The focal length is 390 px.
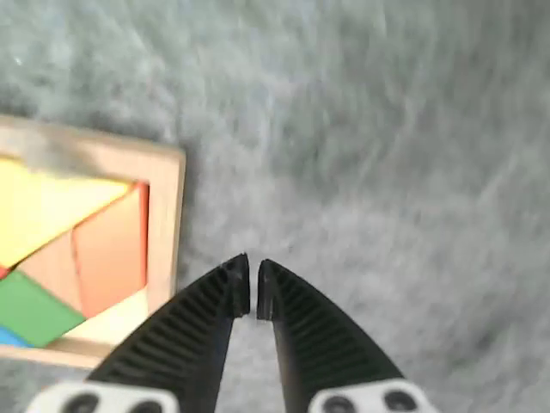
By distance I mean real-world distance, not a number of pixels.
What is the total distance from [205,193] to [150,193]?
0.020 m

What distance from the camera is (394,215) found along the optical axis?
5.69 inches

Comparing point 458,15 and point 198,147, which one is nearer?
point 458,15

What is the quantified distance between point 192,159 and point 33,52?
57 millimetres

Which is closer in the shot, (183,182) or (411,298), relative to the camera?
(183,182)

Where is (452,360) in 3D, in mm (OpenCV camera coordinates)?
(81, 74, 187)

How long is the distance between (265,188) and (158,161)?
1.48 inches

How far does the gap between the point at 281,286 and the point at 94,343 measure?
12.0cm

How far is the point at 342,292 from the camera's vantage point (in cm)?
16.6

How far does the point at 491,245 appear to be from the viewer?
15.1 centimetres

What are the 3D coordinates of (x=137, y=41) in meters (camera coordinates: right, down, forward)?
(-0.043, -0.049, 0.115)

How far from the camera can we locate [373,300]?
0.553 feet

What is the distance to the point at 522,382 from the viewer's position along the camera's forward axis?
19.3 centimetres

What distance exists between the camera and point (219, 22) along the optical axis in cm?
11.2

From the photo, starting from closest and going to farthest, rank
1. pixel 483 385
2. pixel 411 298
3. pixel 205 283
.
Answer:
1. pixel 205 283
2. pixel 411 298
3. pixel 483 385

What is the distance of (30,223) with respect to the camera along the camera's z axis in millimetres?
139

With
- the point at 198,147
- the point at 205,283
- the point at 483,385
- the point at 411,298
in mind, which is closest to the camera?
the point at 205,283

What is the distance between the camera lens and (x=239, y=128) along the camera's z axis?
128mm

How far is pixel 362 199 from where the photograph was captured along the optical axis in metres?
0.141

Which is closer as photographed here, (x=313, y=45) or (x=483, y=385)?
(x=313, y=45)

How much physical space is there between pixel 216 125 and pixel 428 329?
13.0cm

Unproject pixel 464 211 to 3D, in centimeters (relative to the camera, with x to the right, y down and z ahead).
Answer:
(6.6, 0.2, 14.3)

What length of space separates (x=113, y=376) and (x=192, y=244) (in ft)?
0.261
